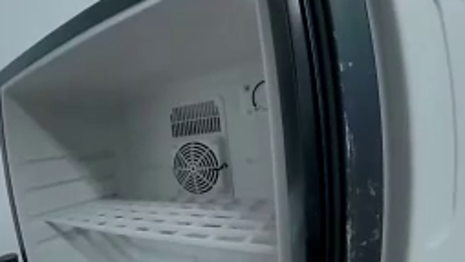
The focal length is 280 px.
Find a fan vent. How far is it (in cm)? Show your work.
Position in the image: (196, 167)
Edges: (178, 149), (214, 186)
Apparent size = √((214 − 178)² + (186 − 149)²) = 52 px
True size ≈ 8.0 cm
Depth = focal length × true size / apparent size = 280 × 8.0 / 52 = 43.1 cm
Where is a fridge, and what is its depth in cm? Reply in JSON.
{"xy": [323, 118], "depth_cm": 9.8}
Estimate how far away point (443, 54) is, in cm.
11.2
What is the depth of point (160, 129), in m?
0.446
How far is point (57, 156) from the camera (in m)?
0.396
